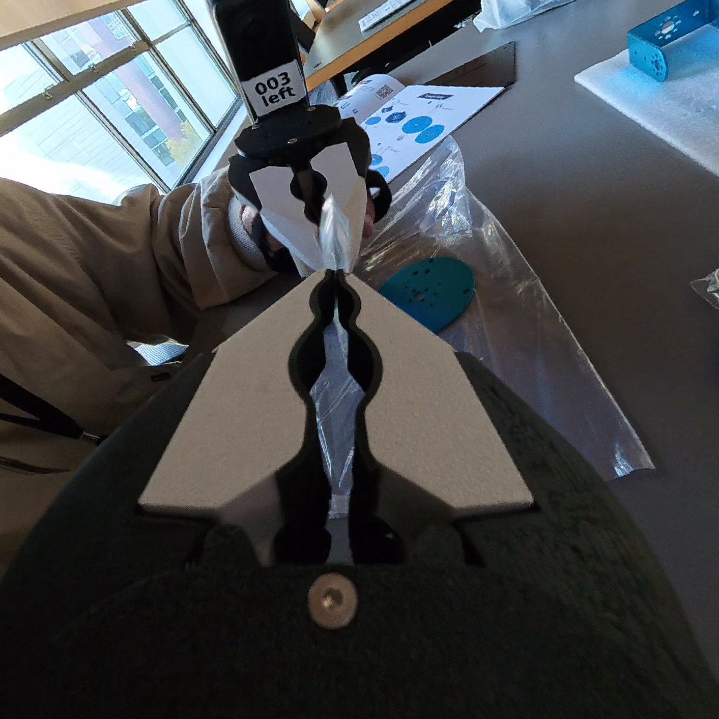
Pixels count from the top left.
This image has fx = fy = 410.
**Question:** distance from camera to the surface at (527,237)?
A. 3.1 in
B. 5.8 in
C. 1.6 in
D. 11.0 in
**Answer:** D

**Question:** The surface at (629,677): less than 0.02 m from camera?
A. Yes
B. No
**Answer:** B

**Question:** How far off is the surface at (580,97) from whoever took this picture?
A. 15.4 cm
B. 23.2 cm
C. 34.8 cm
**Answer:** C

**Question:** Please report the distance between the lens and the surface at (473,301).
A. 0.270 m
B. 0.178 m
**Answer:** A

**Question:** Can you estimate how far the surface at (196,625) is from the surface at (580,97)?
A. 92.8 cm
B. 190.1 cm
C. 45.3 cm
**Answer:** C

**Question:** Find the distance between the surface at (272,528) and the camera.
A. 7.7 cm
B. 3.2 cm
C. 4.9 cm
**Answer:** A

